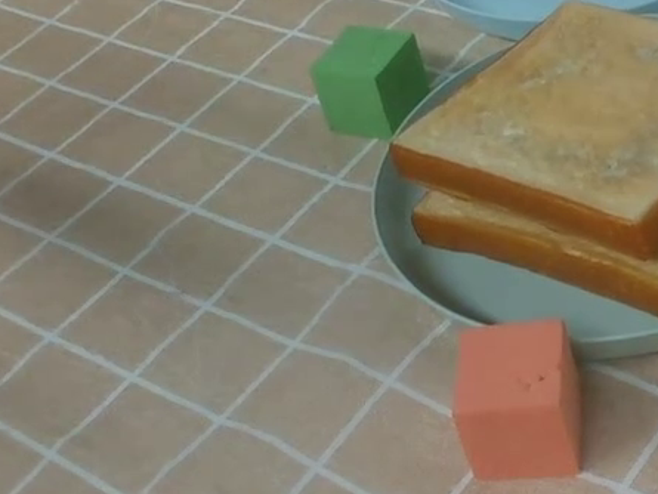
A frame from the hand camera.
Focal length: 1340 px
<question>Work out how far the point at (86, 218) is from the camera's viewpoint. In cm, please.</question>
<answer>60.2</answer>
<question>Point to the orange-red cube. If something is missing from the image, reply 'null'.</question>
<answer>(518, 397)</answer>
